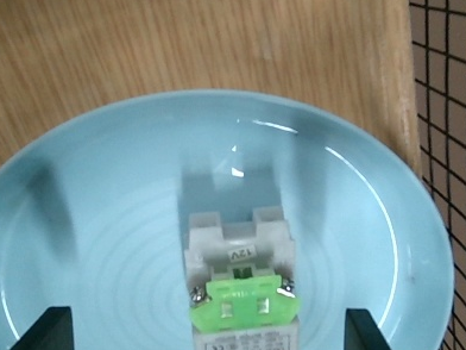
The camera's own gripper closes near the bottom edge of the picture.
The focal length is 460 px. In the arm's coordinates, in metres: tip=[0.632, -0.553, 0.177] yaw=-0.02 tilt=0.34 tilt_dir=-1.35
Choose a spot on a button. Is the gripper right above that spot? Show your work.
Button: at (240, 316)
Spot straight below the gripper: (209, 334)
Gap right in the image ≈ 0.011 m
Gap up in the image ≈ 0.014 m
Image right, in the arm's axes = (cos(yaw), sin(yaw)) = (cos(-0.02), sin(-0.02)) = (1.000, -0.020)
Image up, in the arm's axes = (-sin(yaw), cos(yaw)) = (0.020, 1.000)
Move = gap right · image right + gap up · image up = 0.011 · (1.000, -0.020) + 0.014 · (0.020, 1.000) = (0.011, 0.014) m
Goal = tip + move = (0.632, -0.553) + (0.011, 0.014) = (0.643, -0.539) m
Length of the move = √(0.011² + 0.014²) = 0.018 m
Lined up (within 0.02 m)? 0.018 < 0.02, so yes
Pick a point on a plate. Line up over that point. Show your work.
Plate: at (93, 263)
Spot straight below the gripper: (209, 334)
Gap right in the image ≈ -0.042 m
Gap up in the image ≈ 0.017 m
Image right, in the arm's axes = (cos(yaw), sin(yaw)) = (cos(-0.02), sin(-0.02)) = (1.000, -0.020)
Image up, in the arm's axes = (-sin(yaw), cos(yaw)) = (0.020, 1.000)
Move = gap right · image right + gap up · image up = -0.042 · (1.000, -0.020) + 0.017 · (0.020, 1.000) = (-0.042, 0.018) m
Goal = tip + move = (0.632, -0.553) + (-0.042, 0.018) = (0.590, -0.535) m
Length of the move = √((-0.042)² + 0.018²) = 0.046 m
Lined up before moving (within 0.02 m)? 0.046 ≥ 0.02, so no
